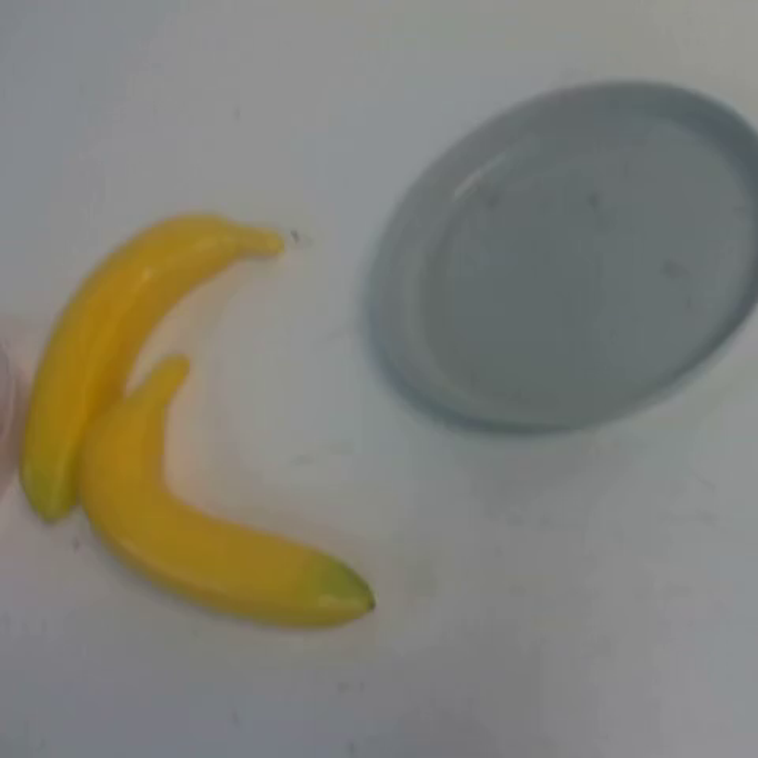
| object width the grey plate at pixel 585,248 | 196 mm |
